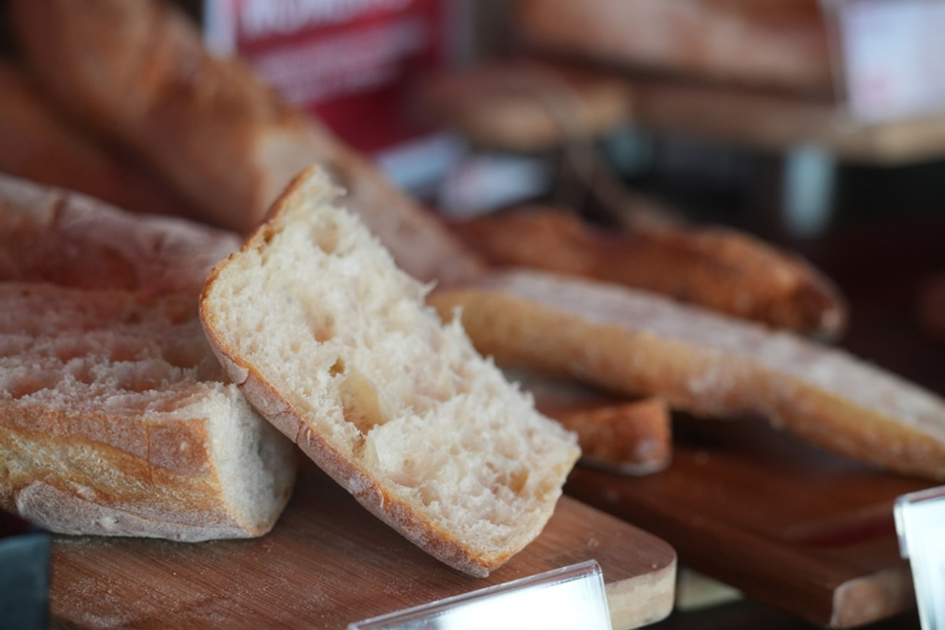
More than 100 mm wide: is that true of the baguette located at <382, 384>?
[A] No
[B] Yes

[A] No

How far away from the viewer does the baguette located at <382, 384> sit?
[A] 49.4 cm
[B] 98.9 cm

[A] 49.4 cm

